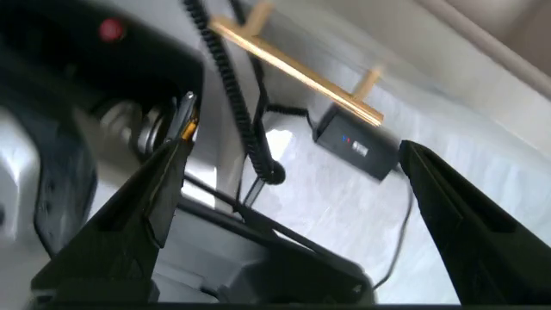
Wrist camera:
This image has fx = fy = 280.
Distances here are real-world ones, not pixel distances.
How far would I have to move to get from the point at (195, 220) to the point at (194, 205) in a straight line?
approx. 1.3 centimetres
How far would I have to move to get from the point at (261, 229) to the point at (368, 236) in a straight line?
approx. 71.5 centimetres
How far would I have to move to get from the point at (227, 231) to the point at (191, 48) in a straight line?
approx. 28.9 centimetres
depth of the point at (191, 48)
approx. 41.0 centimetres
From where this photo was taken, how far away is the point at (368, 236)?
approx. 87.3 centimetres
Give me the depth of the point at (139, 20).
approx. 39.8 centimetres
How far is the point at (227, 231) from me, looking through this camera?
approx. 24.0 centimetres
